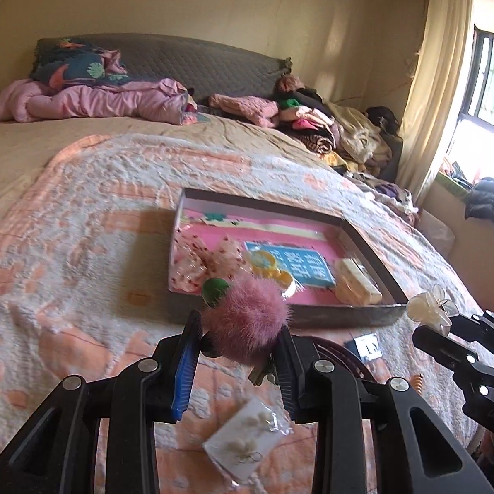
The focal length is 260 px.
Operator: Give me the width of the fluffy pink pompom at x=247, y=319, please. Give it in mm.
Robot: Probably around 26 millimeters.
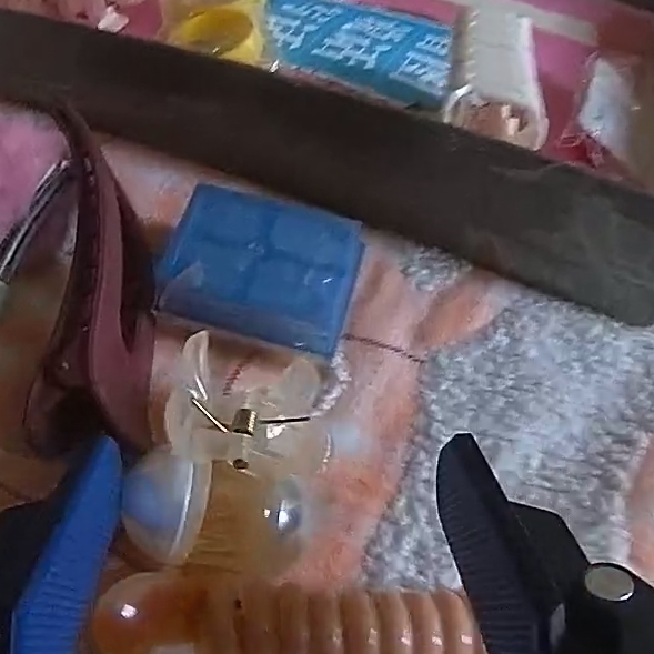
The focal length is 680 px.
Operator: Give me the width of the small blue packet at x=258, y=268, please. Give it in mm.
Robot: Probably around 42 millimeters.
